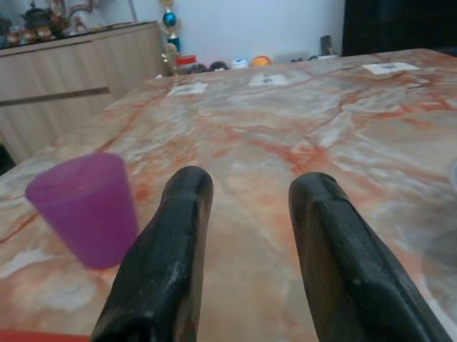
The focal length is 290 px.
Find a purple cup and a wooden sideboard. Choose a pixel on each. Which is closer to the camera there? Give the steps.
Purple cup: pixel (83, 206), depth ~ 20.6 cm
Wooden sideboard: pixel (71, 70), depth ~ 98.6 cm
Compare the depths: 20.6 < 98.6
Answer: purple cup
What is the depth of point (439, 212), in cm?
24.8
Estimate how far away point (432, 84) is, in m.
0.54
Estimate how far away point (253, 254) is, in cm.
23.7
